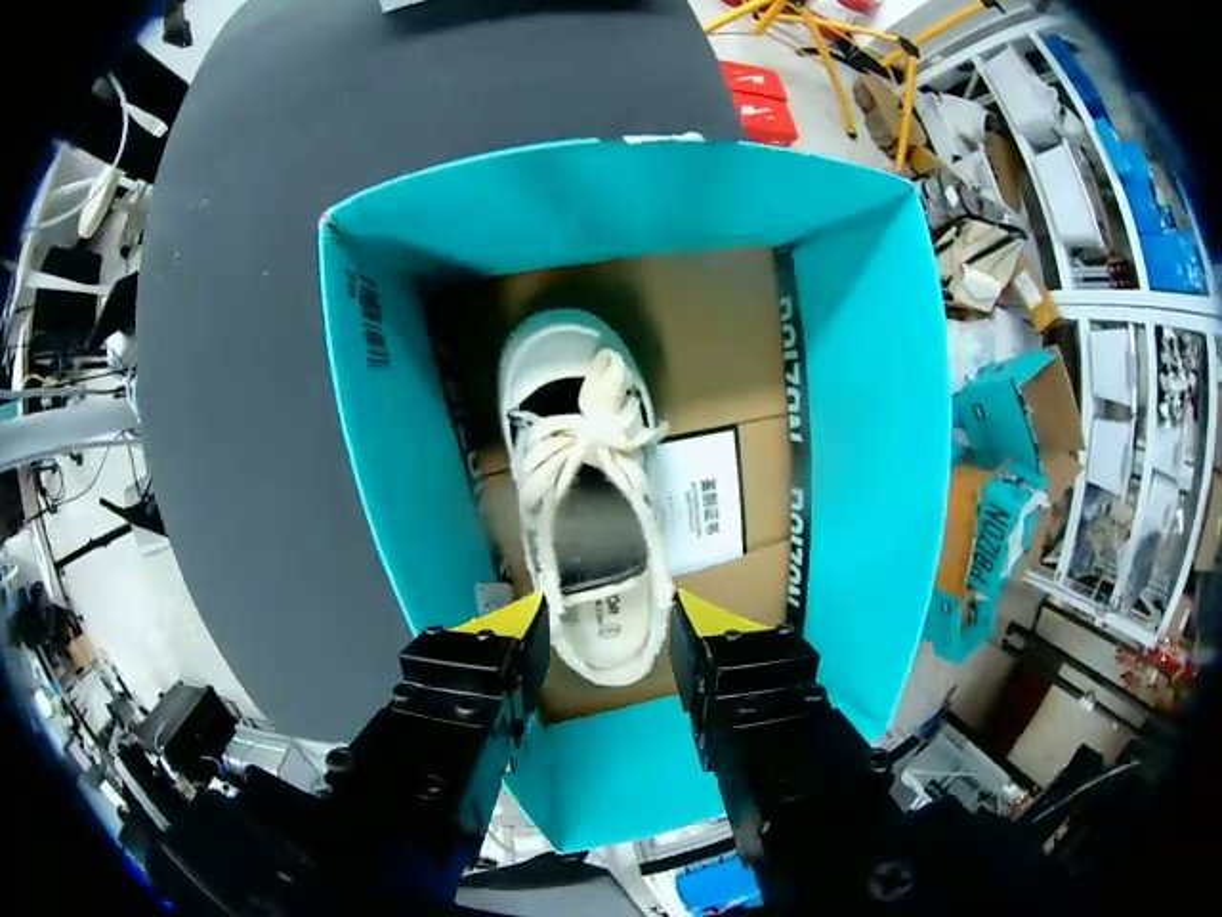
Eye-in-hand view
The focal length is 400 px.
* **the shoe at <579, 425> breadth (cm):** 6.8
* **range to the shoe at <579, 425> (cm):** 21.3
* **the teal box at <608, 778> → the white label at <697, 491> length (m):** 0.256
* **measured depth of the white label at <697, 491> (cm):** 31.2
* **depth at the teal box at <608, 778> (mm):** 254
